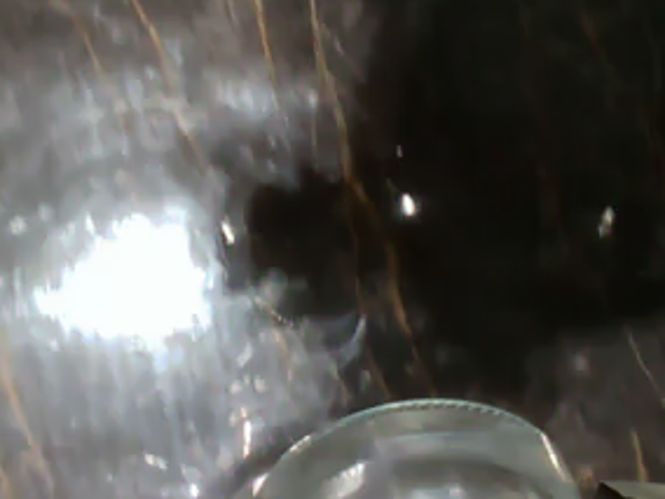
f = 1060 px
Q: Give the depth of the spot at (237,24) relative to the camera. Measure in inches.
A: 15.0 inches.
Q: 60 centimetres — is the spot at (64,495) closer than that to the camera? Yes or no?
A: Yes.
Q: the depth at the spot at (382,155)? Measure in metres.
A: 0.387 metres.
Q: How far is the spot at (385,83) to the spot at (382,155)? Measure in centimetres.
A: 2.6 centimetres.
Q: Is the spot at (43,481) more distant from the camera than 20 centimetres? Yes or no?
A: Yes.
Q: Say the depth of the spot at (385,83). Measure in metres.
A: 0.386 metres.
